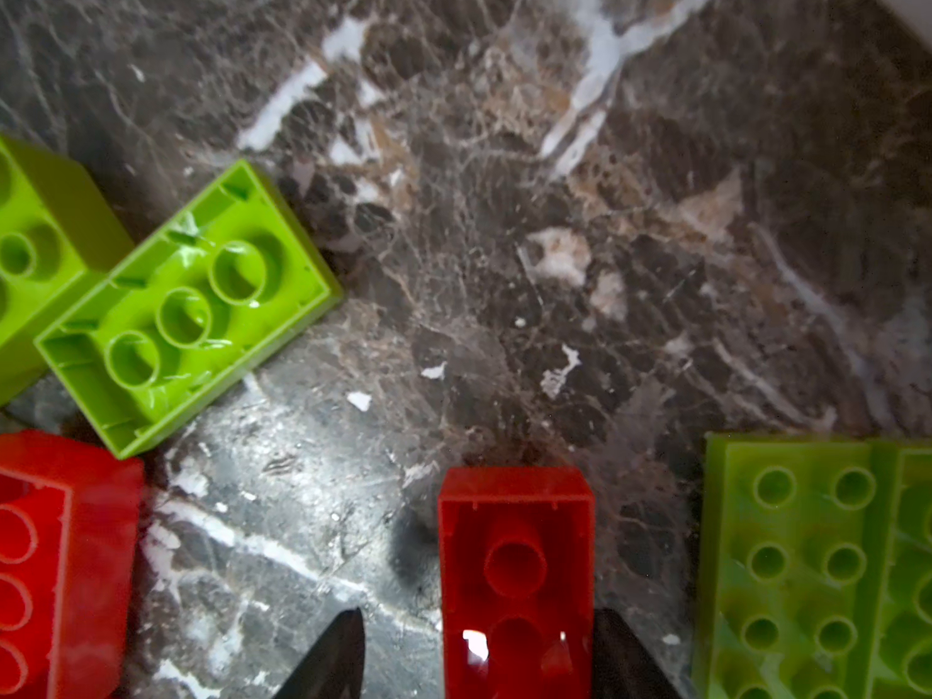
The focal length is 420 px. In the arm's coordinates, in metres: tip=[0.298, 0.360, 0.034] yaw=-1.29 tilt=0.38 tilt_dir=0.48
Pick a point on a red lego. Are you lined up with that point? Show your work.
Red lego: at (517, 516)
Where the gripper would land: (468, 632)
Gap right in the image ≈ 0.011 m
Gap up in the image ≈ 0.027 m
Image right, in the arm's axes = (cos(yaw), sin(yaw)) = (cos(-1.29), sin(-1.29)) = (0.277, -0.961)
Image up, in the arm's axes = (-sin(yaw), cos(yaw)) = (0.961, 0.277)
Move = gap right · image right + gap up · image up = 0.011 · (0.277, -0.961) + 0.027 · (0.961, 0.277) = (0.029, -0.003) m
Goal = tip + move = (0.298, 0.360) + (0.029, -0.003) = (0.327, 0.357) m
Distance to move = √(0.029² + (-0.003)²) = 0.029 m
Lined up (within 0.02 m)? 0.029 ≥ 0.02, so no
